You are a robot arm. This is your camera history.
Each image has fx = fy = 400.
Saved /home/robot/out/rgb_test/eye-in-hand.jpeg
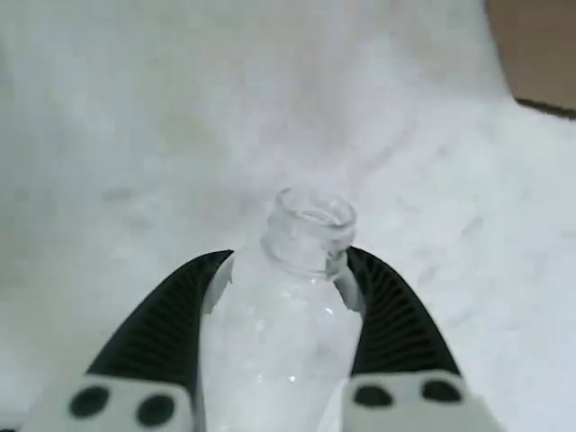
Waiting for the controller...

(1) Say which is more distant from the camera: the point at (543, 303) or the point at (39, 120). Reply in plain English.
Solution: Between the point at (543, 303) and the point at (39, 120), the one lying at greater depth is the point at (543, 303).
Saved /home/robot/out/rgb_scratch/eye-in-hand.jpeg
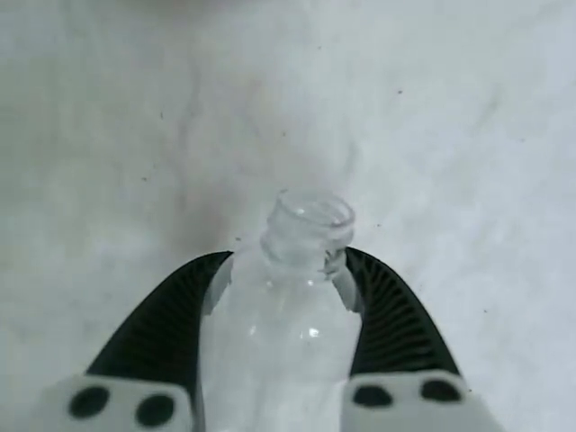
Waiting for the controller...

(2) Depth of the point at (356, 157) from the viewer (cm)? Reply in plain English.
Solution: The camera's distance to the point at (356, 157) comes out to 13.7 centimeters.
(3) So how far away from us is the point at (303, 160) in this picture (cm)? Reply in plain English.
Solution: The distance from the camera to the point at (303, 160) is 13.6 centimeters.
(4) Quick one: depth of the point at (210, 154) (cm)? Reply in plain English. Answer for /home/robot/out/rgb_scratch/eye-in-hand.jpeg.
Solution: Looking through the camera, the point at (210, 154) is about 13.4 centimeters away.
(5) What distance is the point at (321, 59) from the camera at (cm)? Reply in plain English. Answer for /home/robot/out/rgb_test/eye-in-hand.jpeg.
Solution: The range from the camera to the point at (321, 59) is 13.8 centimeters.
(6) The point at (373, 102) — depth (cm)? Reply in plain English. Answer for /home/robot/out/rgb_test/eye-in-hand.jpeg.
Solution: In camera coordinates, the point at (373, 102) has a depth of 14.3 centimeters.
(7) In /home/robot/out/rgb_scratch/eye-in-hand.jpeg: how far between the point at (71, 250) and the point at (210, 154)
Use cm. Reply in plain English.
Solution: The point at (210, 154) lies at a distance from the point at (71, 250) of about 5.8 centimeters.
